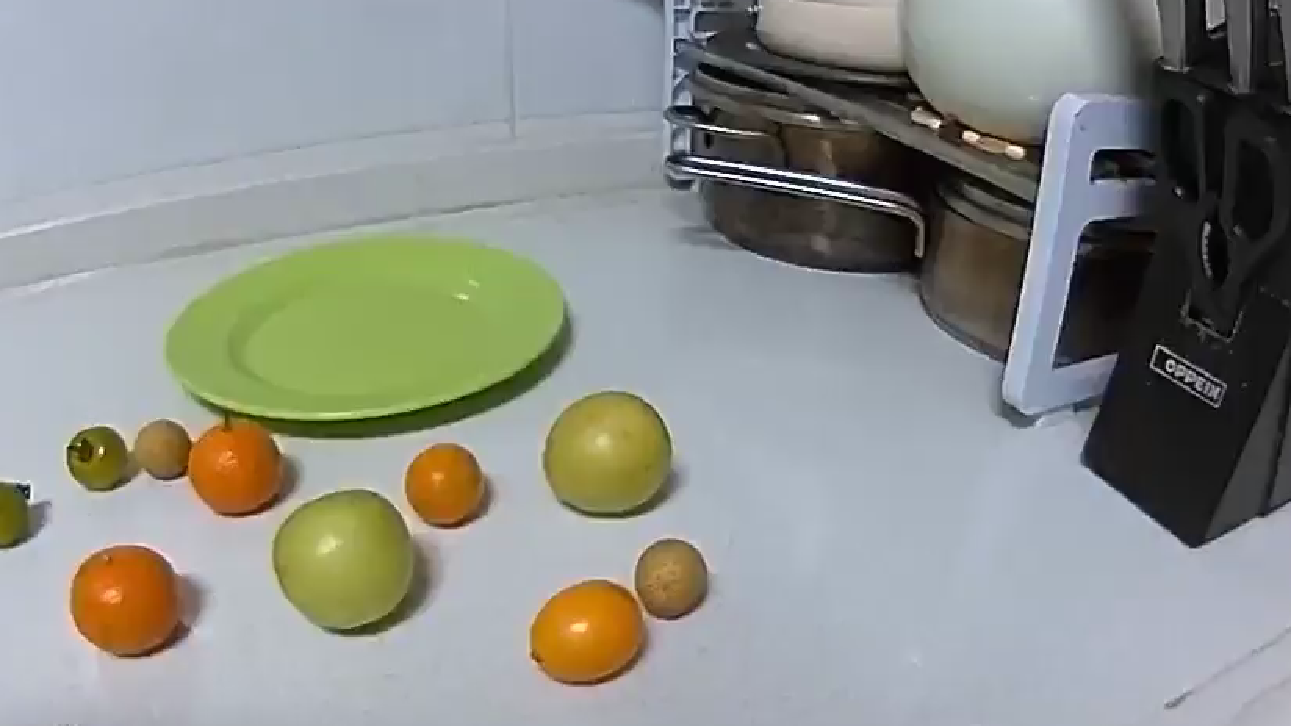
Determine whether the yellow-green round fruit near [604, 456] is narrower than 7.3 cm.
yes
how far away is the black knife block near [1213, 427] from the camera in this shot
approx. 34.1 cm
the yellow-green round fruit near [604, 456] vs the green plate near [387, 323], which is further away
the green plate
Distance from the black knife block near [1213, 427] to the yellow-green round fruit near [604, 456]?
approx. 26.9 cm
